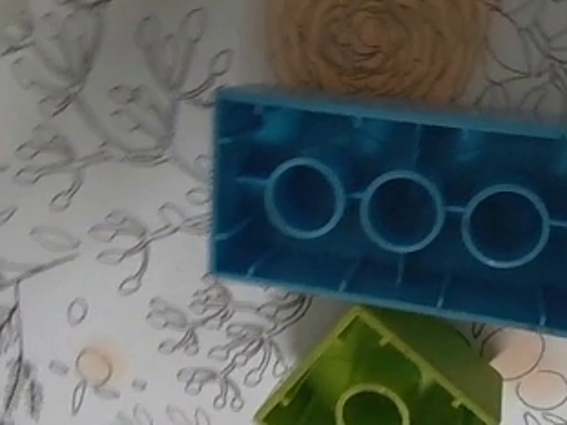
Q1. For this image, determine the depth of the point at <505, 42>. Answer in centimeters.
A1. approximately 12.2 cm

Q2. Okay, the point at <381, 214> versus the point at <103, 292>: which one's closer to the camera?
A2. the point at <381, 214>

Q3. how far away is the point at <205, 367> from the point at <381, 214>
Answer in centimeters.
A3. approximately 6.1 cm

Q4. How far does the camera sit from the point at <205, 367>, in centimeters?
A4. approximately 15.5 cm

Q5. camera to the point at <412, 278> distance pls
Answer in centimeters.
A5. approximately 11.6 cm

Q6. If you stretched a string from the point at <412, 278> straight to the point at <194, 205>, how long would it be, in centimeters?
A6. approximately 5.1 cm

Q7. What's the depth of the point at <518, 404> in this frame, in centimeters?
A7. approximately 13.6 cm

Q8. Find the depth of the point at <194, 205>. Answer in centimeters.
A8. approximately 14.7 cm

